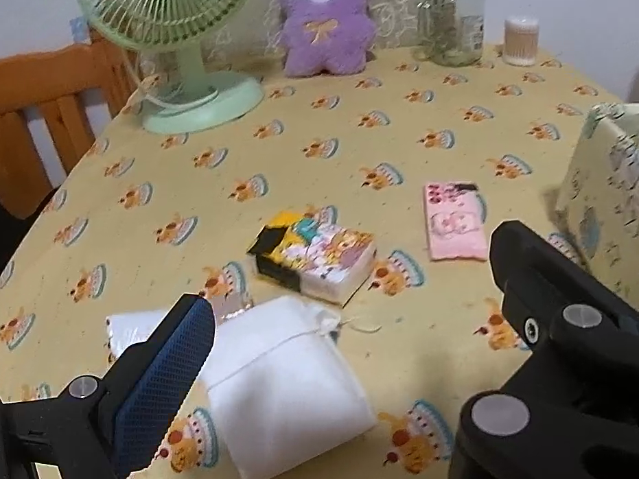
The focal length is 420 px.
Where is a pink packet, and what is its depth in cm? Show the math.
Pixel: (454, 208)
Endpoints: (427, 224), (483, 219)
Size in pixels = sqrt((483 - 427)^2 + (224 - 219)^2) = 56 px
Physical size ≈ 4.2 cm
Depth = focal length * physical size / size in pixels = 420 * 4.2 / 56 = 31.5 cm
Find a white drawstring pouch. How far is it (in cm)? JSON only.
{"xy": [287, 397], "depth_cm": 17.4}
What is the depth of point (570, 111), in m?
0.477
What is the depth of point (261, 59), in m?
0.667
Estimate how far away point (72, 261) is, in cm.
28.1
